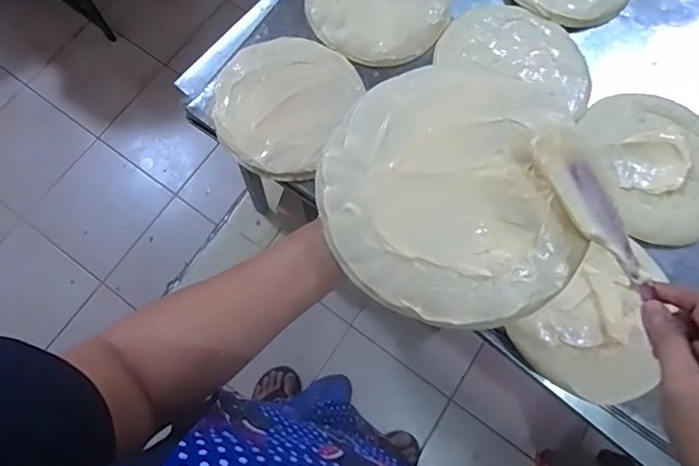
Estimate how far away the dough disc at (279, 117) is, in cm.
68.8
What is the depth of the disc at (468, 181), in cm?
39.7
